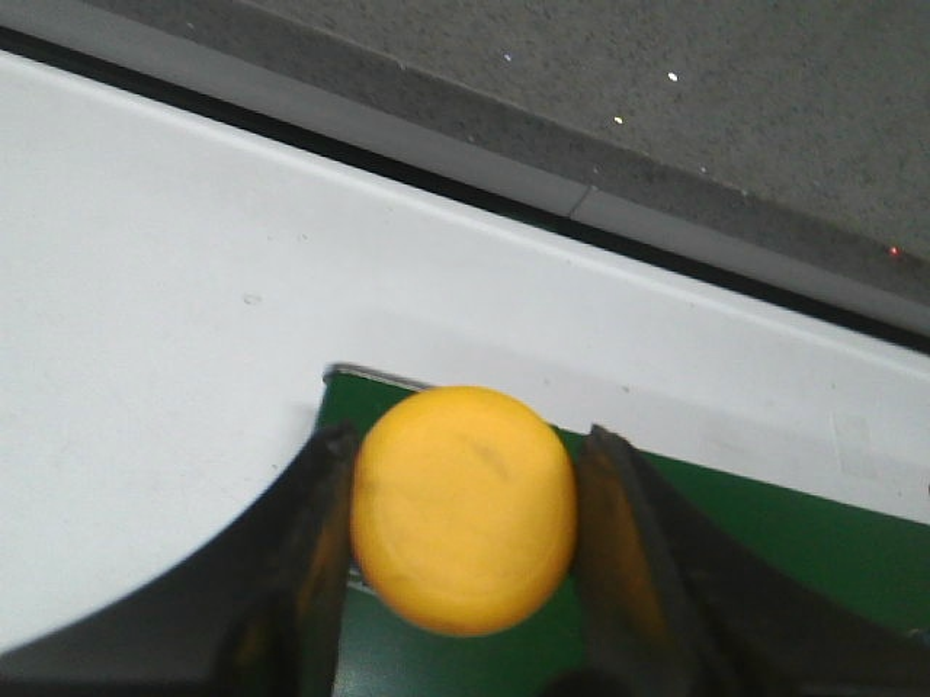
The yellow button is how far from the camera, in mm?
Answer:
114 millimeters
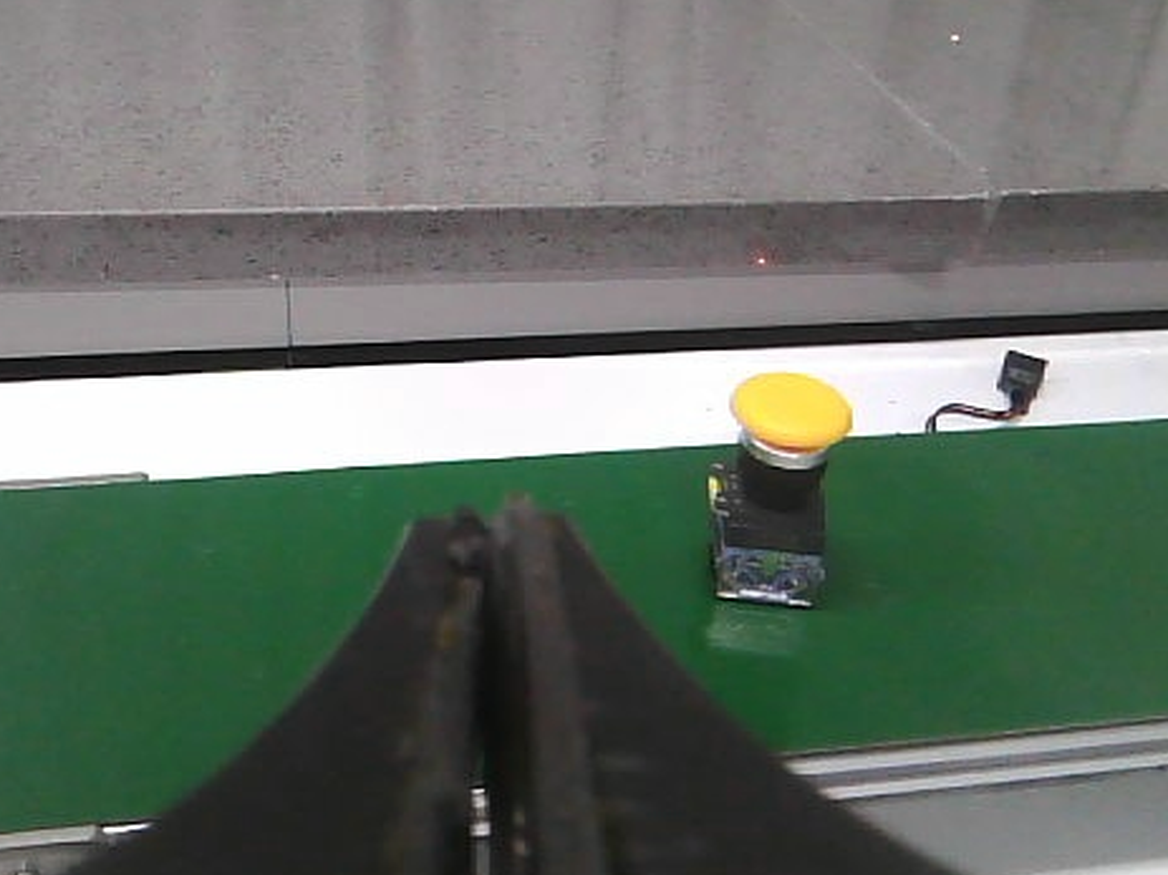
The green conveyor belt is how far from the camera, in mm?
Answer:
397 millimeters
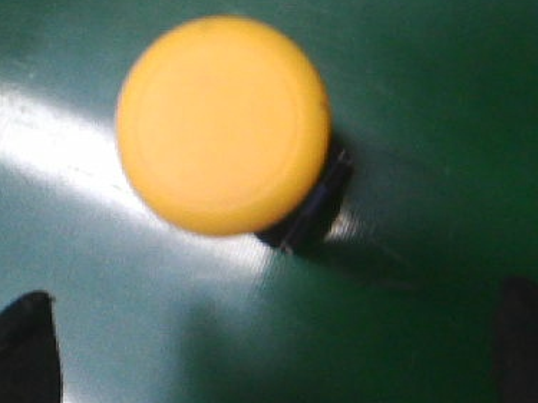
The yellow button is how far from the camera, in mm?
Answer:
113 millimeters
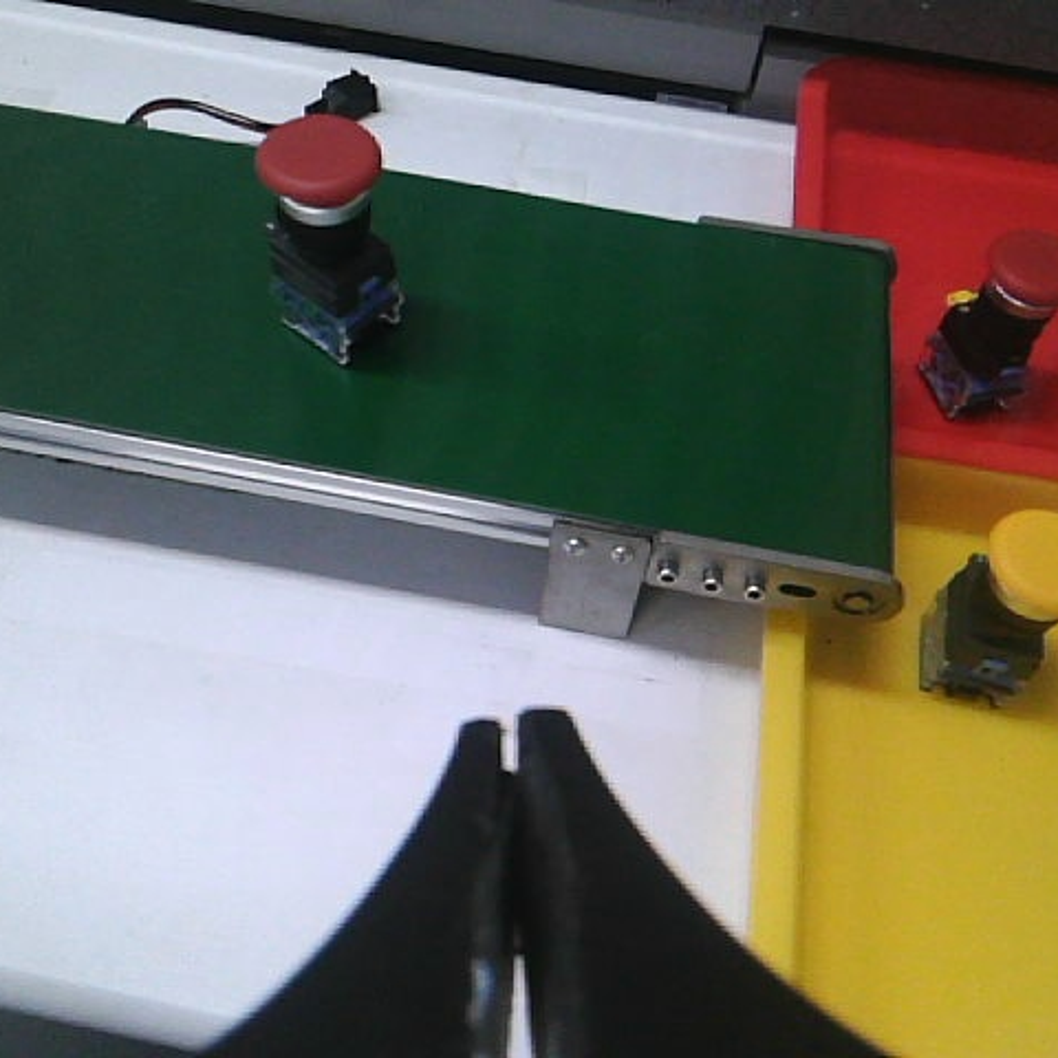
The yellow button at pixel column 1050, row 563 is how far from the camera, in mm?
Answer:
337 millimeters
